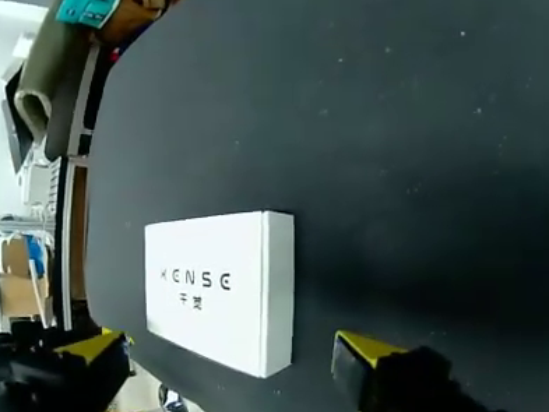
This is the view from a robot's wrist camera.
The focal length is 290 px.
* **camera depth of the box seen at (222, 288):** 26.3 centimetres
* **camera-to-point at (84, 104) distance:** 167.8 centimetres
* **sensor-to-point at (233, 386) distance:** 29.2 centimetres
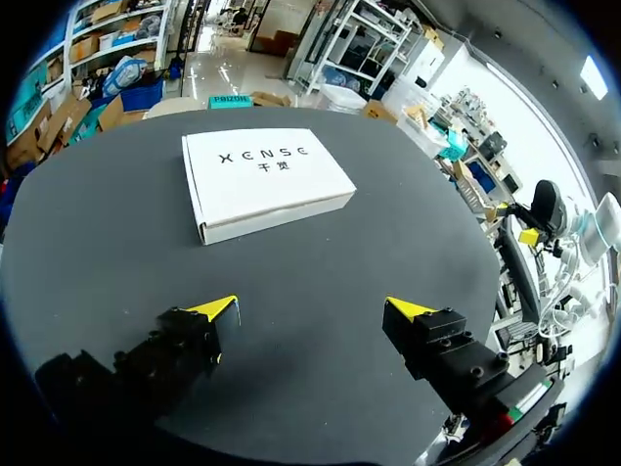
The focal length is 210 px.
* **camera depth of the box seen at (263, 182):** 21.3 centimetres
* **camera-to-point at (377, 373) distance:** 18.1 centimetres
* **sensor-to-point at (240, 240) distance:** 21.0 centimetres
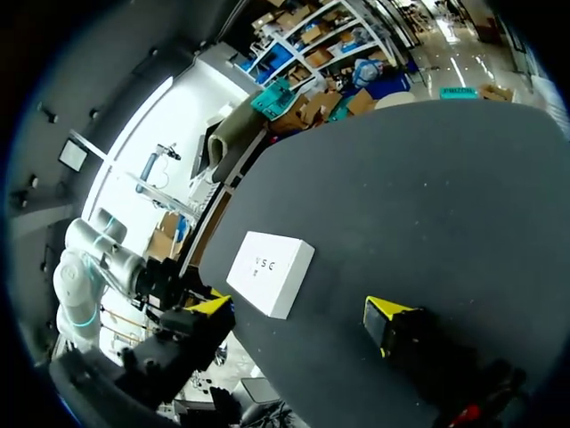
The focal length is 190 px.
* **camera depth of the box seen at (269, 272):** 34.2 centimetres
* **camera-to-point at (256, 364) distance:** 30.2 centimetres
* **sensor-to-point at (321, 163) distance:** 48.2 centimetres
